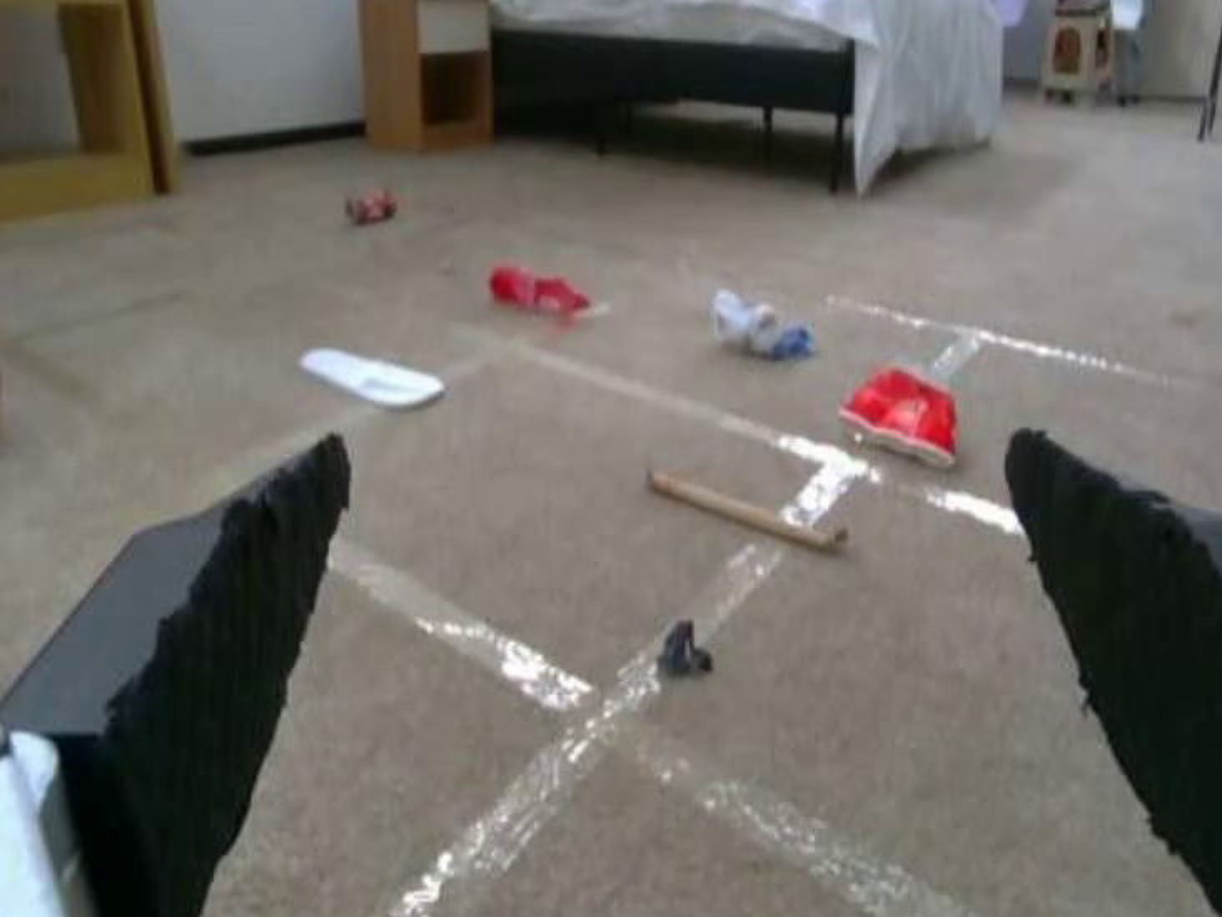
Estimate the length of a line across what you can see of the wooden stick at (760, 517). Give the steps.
Actual size ≈ 24.5 cm
Endpoints: (648, 483), (845, 544)
Size in the image = √((845 − 648)² + (544 − 483)²) = 206 px
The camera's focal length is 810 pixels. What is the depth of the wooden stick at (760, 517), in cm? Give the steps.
Depth = focal length × actual size / size in the image = 810 × 24.5 / 206 = 96.3 cm
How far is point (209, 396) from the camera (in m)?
1.21
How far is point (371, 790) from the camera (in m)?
0.62
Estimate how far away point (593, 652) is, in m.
0.76
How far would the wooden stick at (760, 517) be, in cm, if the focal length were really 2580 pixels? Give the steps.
Depth = focal length × actual size / size in the image = 2580 × 24.5 / 206 = 306.8 cm
